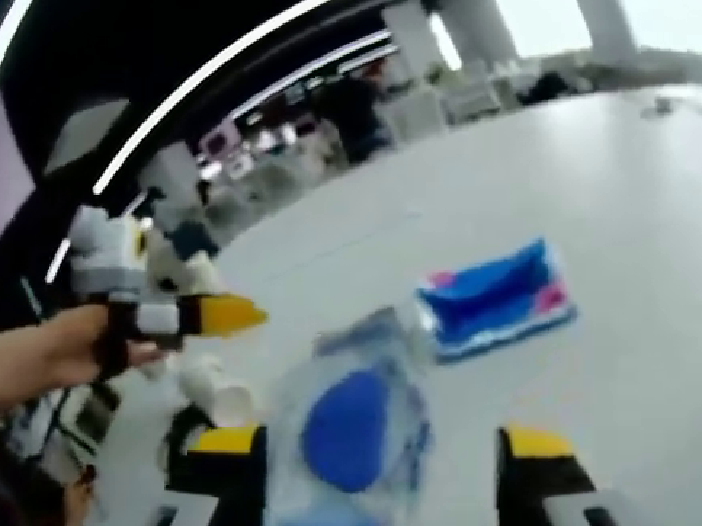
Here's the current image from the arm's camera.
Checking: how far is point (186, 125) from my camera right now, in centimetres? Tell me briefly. In this image, the depth of point (186, 125) is roughly 460.1 centimetres.
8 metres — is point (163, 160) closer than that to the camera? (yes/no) yes
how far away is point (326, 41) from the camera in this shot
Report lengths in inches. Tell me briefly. From the lens, point (326, 41) is about 175.0 inches away.
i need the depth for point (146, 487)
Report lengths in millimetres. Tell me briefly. Point (146, 487) appears at a camera distance of 270 millimetres.
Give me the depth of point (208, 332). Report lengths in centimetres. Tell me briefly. Along the camera's viewing axis, point (208, 332) is 19.5 centimetres out.
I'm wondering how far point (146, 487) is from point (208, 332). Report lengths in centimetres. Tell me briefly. Measured point to point, point (208, 332) and point (146, 487) are 32.6 centimetres apart.
